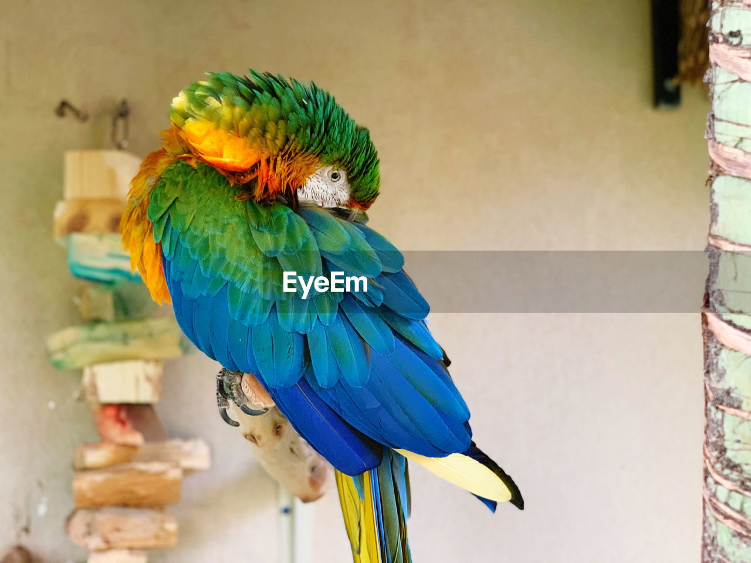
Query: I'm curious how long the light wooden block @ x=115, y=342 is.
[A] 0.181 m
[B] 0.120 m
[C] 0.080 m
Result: B
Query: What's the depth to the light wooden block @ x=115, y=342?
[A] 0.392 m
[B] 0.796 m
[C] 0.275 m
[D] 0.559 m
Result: B
